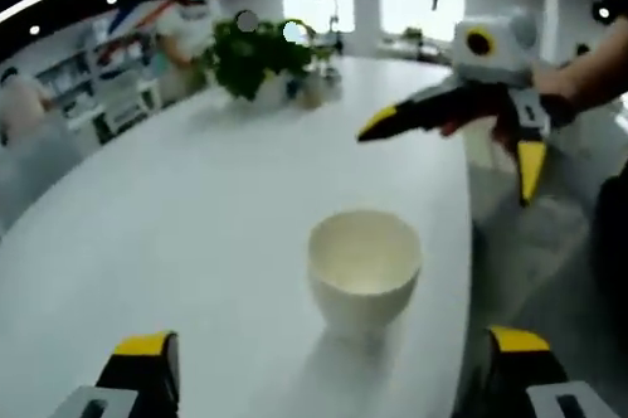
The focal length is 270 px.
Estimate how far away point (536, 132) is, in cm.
14.2
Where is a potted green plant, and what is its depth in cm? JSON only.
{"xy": [243, 61], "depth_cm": 59.3}
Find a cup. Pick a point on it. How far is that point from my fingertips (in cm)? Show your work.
Where the fingertips would meet: at (316, 323), depth ~ 12.4 cm
Cup: at (364, 253), depth ~ 18.3 cm
Forward = object depth - fingertip depth = 18.3 - 12.4 = 5.9 cm
Right of the fingertips ~ 3.2 cm
Down from the fingertips ~ -2.7 cm
Straight-line distance = sqrt(forward**2 + right**2 + down**2) = sqrt(5.9**2 + 3.2**2 + (-2.7)**2) = 7.2 cm
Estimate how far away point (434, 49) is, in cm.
249.4
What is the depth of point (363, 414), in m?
0.18
